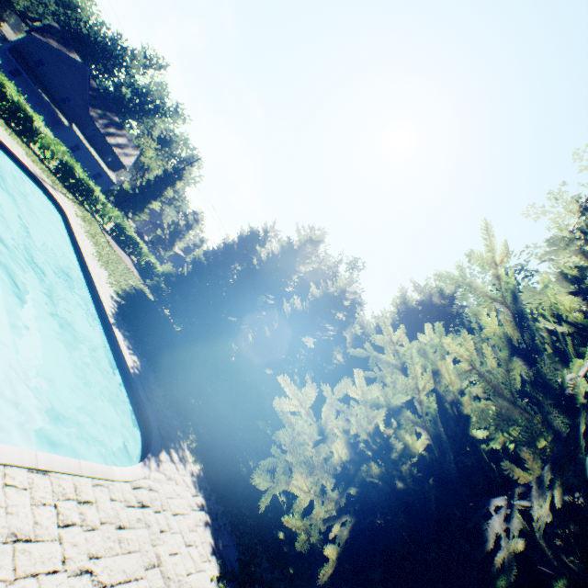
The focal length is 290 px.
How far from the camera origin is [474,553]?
3215 millimetres

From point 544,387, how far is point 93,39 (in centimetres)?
9028

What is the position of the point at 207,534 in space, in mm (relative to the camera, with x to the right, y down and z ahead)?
(-2123, 5874, 7188)

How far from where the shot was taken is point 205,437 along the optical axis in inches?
478

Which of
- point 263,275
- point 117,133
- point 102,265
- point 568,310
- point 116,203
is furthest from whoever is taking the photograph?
point 117,133

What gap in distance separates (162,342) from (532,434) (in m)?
16.7

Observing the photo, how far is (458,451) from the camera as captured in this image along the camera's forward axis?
221 inches

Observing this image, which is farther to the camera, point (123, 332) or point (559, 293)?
point (123, 332)

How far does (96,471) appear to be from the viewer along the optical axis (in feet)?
17.2

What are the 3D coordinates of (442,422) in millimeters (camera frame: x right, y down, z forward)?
(3154, 2725, 6250)

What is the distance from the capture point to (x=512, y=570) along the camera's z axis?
2562 millimetres

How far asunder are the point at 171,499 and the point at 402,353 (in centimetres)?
638

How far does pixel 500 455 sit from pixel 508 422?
177 centimetres

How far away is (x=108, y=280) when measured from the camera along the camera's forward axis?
1578cm

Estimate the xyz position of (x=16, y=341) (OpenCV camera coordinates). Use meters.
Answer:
(-9.28, 1.58, 9.81)

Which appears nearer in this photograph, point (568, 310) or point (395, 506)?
point (395, 506)

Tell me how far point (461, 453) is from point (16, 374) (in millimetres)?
11785

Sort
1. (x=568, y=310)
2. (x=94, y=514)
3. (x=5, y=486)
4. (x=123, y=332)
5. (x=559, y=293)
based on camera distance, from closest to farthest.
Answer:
(x=5, y=486)
(x=94, y=514)
(x=568, y=310)
(x=559, y=293)
(x=123, y=332)

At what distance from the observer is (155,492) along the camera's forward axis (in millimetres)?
6477

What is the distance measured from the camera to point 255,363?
734 inches

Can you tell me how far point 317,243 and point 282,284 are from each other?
441 centimetres

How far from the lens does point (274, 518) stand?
1283 cm
